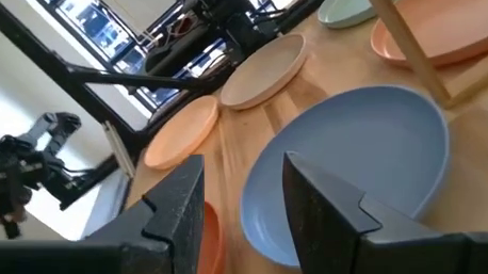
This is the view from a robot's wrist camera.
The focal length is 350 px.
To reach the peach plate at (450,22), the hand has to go right.
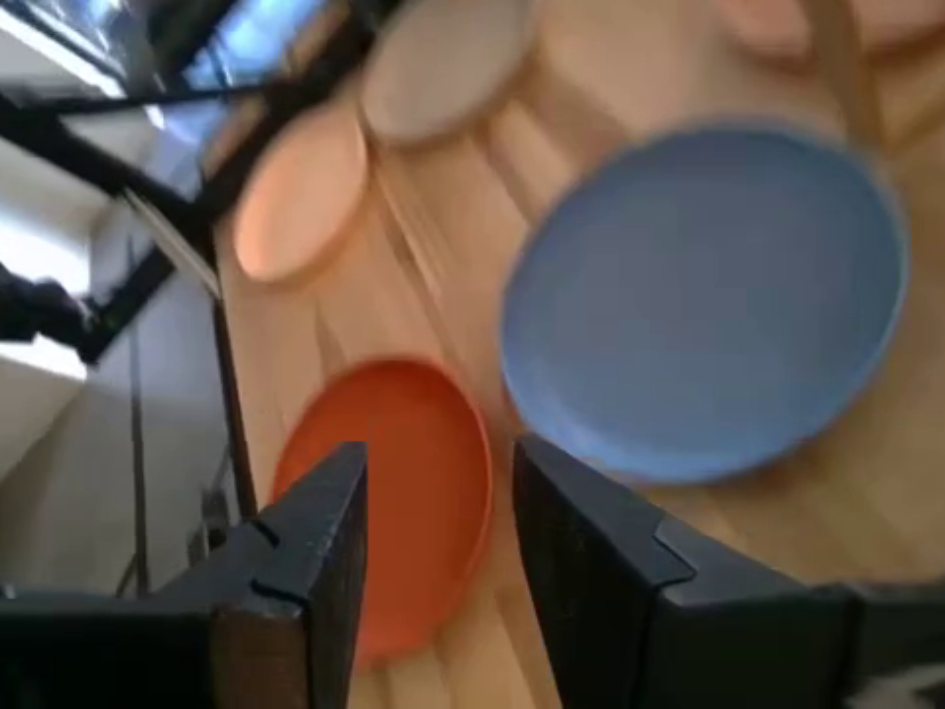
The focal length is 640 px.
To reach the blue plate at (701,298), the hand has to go right.
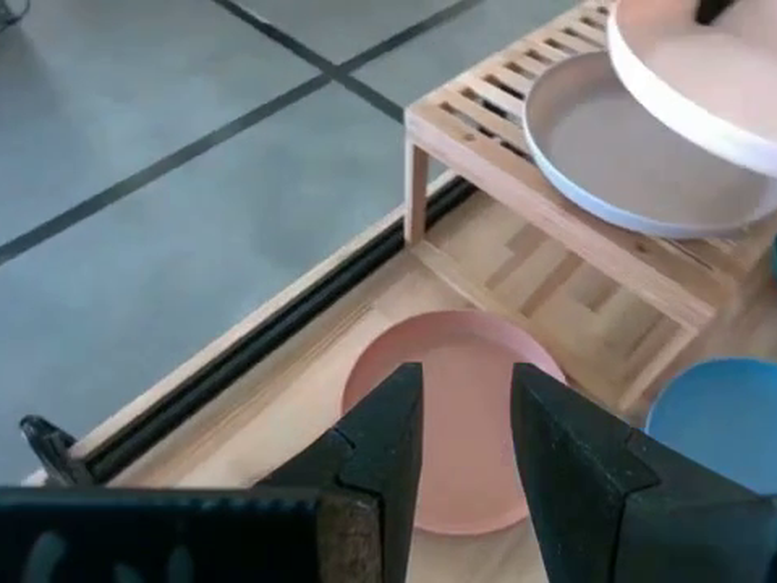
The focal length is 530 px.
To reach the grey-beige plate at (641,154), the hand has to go right.
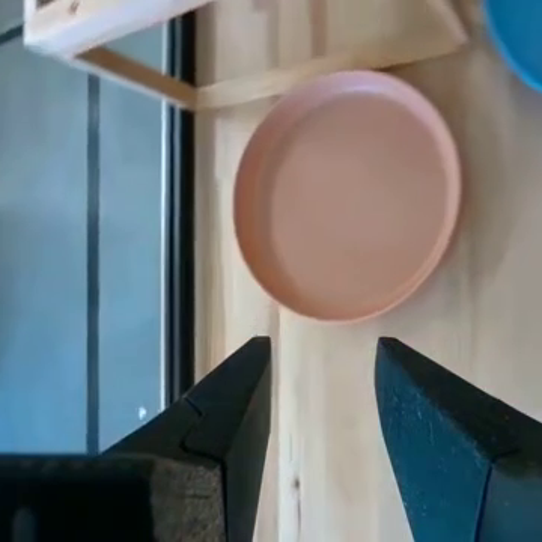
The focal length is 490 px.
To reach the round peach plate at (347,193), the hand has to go right.
